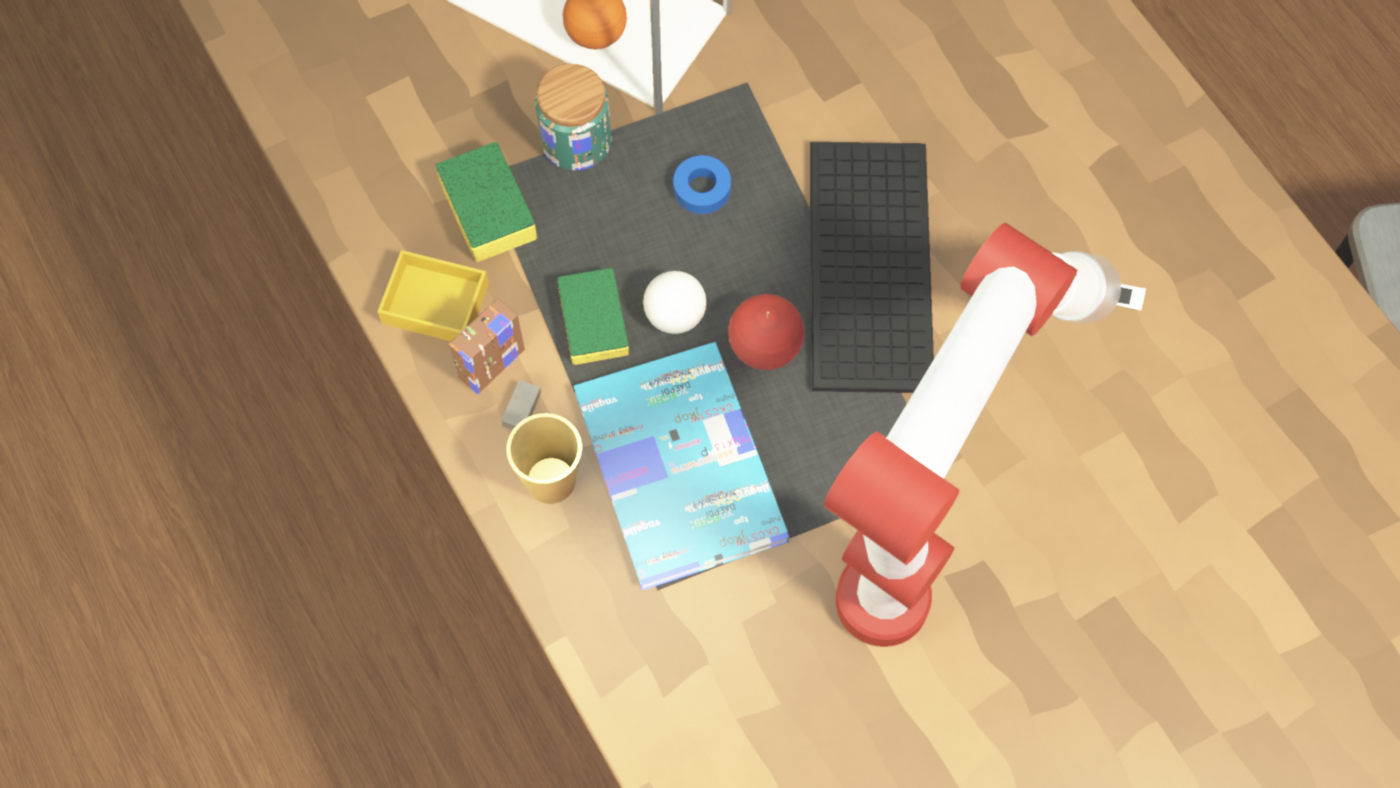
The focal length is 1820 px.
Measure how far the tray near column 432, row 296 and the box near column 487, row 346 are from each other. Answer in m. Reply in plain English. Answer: roughly 0.14 m
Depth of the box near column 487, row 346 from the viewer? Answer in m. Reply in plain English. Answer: 1.86 m.
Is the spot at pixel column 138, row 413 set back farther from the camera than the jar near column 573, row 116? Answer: Yes.
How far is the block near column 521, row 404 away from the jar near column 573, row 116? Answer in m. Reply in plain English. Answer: Straight line: 0.31 m.
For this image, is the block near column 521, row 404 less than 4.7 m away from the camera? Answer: Yes.
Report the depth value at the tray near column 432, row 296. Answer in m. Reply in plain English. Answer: Around 1.97 m.
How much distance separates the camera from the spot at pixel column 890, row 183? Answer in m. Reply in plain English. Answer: Approximately 2.01 m.
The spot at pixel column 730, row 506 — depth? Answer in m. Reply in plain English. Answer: Roughly 1.86 m.
